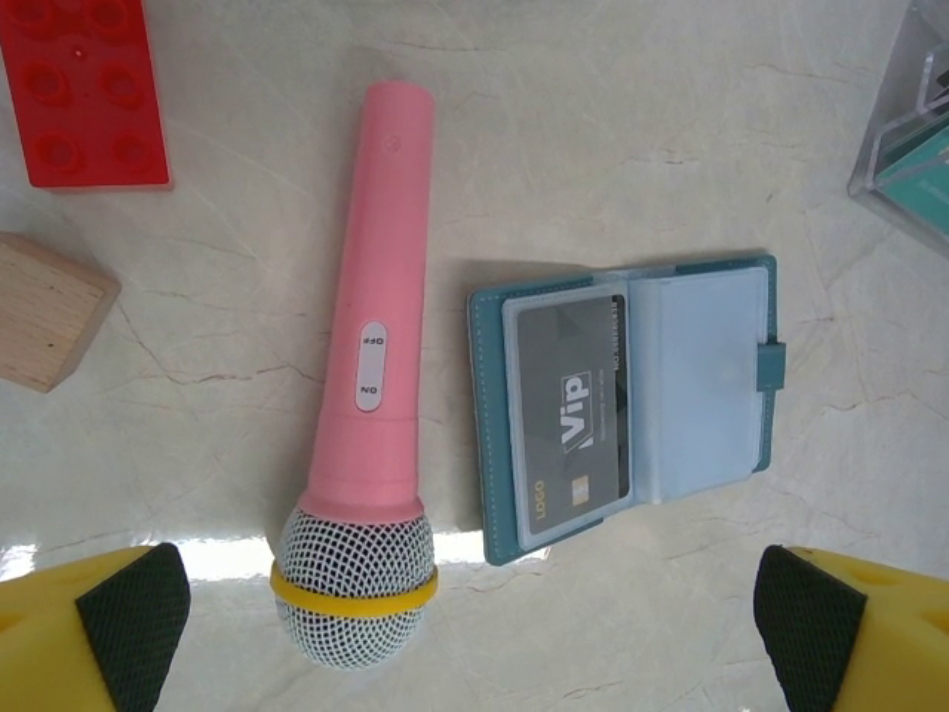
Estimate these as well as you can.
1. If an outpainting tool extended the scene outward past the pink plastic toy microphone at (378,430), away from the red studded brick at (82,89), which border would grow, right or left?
right
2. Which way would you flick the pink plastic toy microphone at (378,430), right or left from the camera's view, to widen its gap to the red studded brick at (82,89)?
right
